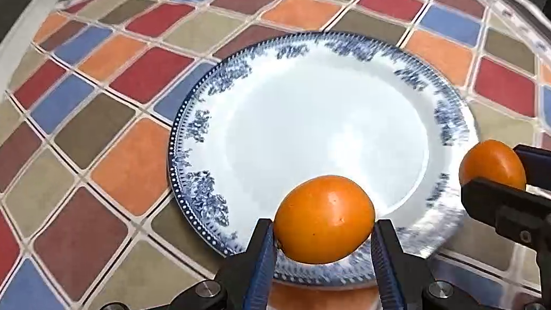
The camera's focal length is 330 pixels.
Looking at the image, the blue-patterned white plate located at x=293, y=109 is positioned relative to the orange located at x=326, y=217 in this vertical direction: up.
versus the blue-patterned white plate located at x=293, y=109, the orange located at x=326, y=217 in camera depth: closer
